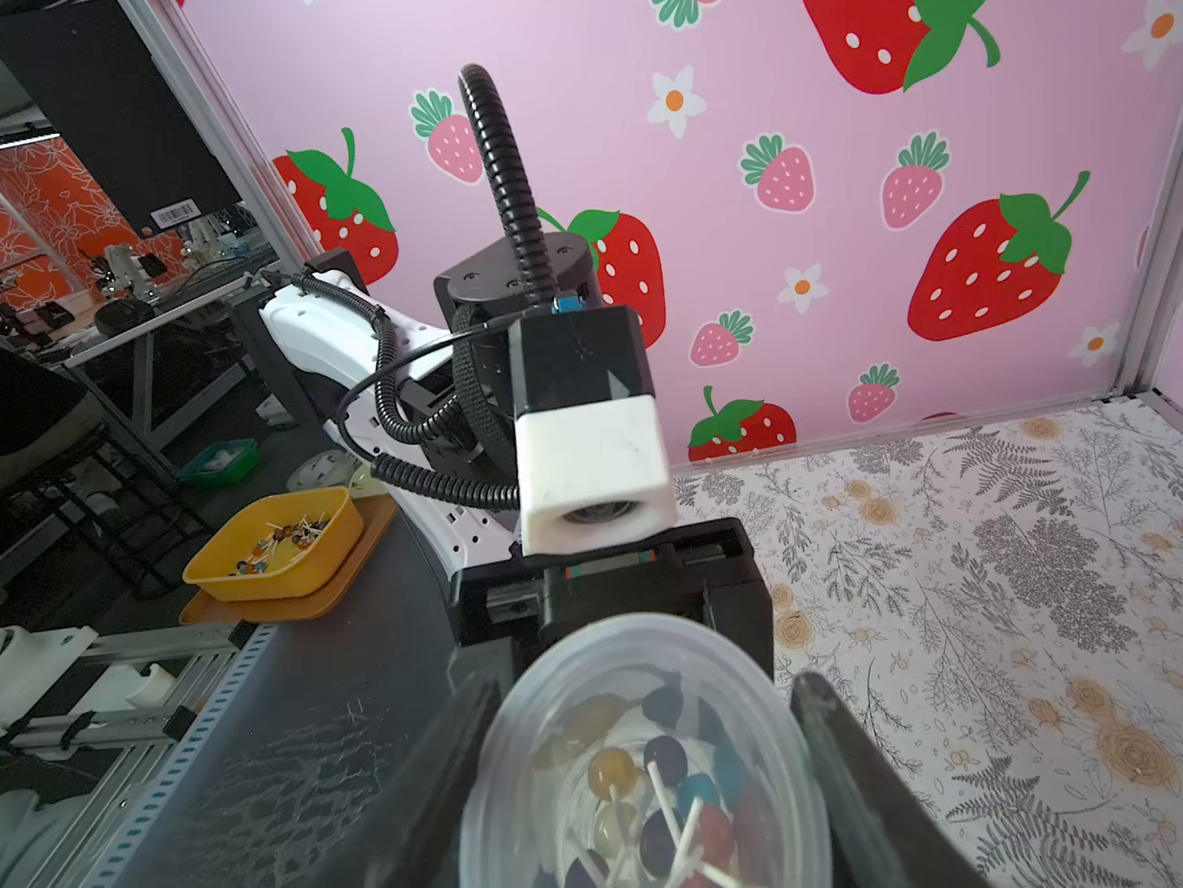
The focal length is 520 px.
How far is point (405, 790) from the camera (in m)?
0.068
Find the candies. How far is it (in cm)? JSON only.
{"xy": [658, 847], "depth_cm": 9.1}
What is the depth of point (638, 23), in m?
0.527
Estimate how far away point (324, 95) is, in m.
0.582
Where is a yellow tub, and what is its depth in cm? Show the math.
Pixel: (269, 545)
Edge pixels: (192, 559), (362, 536)
Size in pixels = sqrt((362 - 192)^2 + (559 - 536)^2) = 172 px
Actual size: about 26.5 cm
Depth = focal length * actual size / size in pixels = 520 * 26.5 / 172 = 80.1 cm
